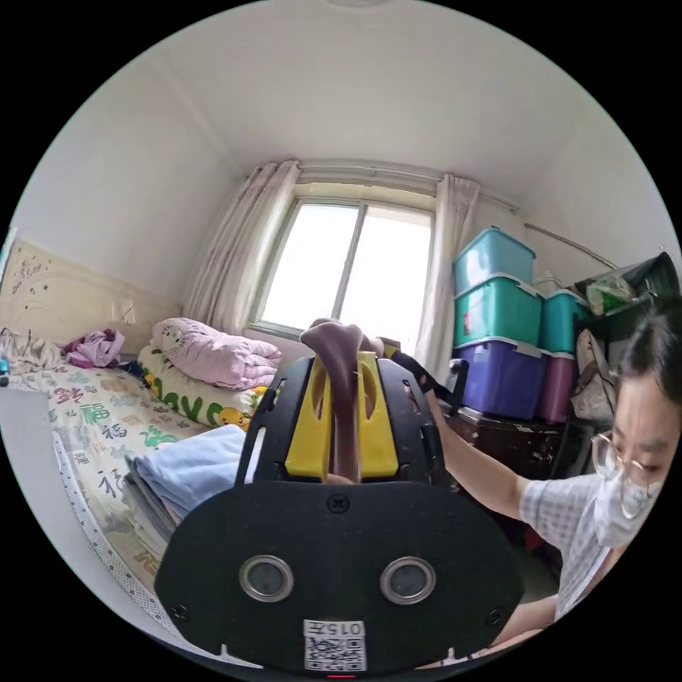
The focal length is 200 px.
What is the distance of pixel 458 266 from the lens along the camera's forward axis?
4.039ft

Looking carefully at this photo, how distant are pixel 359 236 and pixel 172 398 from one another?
6.685 ft

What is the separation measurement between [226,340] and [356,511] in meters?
1.205

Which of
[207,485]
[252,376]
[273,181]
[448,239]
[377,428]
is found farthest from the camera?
[273,181]

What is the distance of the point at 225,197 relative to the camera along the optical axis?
1802mm

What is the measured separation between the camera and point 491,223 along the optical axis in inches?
56.47

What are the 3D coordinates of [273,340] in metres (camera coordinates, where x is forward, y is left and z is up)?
(1.591, 0.581, 0.055)

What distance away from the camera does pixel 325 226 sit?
6.247ft

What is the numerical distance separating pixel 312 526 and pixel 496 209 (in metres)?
2.640

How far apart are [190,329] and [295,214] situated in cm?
171.8

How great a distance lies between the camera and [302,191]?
187.1 cm

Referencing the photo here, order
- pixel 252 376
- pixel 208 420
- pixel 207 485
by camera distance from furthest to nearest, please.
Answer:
pixel 252 376, pixel 208 420, pixel 207 485

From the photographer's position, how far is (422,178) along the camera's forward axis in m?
1.568

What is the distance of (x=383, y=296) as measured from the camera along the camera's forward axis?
1.749 metres

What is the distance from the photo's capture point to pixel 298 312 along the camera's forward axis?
1874mm

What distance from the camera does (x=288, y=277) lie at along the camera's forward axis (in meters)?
1.916

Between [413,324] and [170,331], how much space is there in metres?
1.866

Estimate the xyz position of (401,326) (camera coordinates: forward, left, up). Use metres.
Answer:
(1.699, -0.504, 0.182)

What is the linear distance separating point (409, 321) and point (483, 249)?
2.873 feet

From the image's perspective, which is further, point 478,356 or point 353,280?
point 353,280

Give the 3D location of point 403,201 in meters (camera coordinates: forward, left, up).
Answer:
(1.732, -0.641, 1.546)

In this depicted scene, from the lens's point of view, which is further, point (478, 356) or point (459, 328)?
point (459, 328)

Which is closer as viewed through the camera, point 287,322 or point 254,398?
point 254,398
